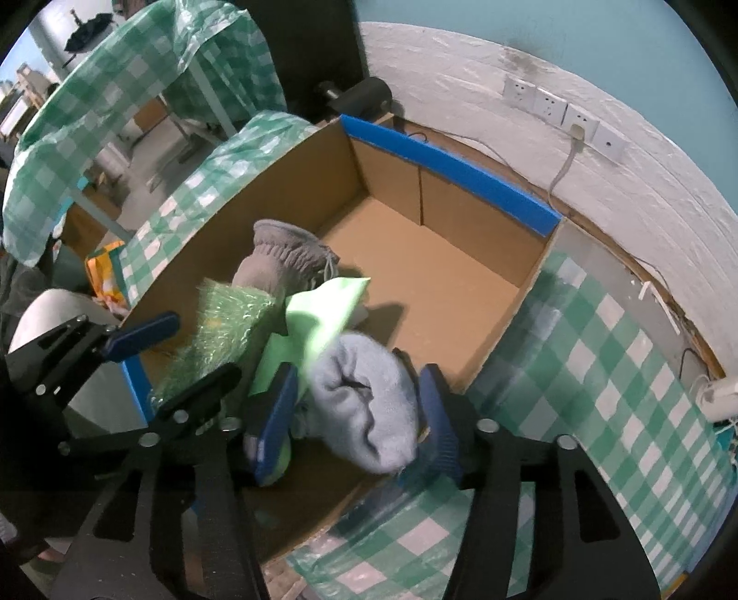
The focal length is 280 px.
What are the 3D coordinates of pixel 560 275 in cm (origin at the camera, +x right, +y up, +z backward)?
(19.8, 2.3, -22.6)

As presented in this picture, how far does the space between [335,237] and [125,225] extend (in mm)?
1461

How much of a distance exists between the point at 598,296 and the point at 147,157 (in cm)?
225.2

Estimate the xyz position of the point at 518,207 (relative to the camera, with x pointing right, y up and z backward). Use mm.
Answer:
(112, 64, -168)

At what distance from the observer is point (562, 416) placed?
188 mm

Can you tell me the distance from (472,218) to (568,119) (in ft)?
1.90

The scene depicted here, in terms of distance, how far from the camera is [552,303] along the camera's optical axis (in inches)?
8.56

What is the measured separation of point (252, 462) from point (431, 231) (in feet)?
0.90

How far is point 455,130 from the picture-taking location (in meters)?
0.75

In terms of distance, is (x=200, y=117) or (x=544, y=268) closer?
(x=544, y=268)

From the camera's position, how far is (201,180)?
0.41m

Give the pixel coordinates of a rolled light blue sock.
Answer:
(365,406)

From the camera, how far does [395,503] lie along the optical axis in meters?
0.18

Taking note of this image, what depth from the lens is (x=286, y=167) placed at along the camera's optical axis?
237 millimetres

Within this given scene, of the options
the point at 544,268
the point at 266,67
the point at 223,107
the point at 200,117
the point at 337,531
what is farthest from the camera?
the point at 200,117

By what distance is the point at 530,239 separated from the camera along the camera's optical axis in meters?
0.18

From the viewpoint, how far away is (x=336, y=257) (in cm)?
24.7
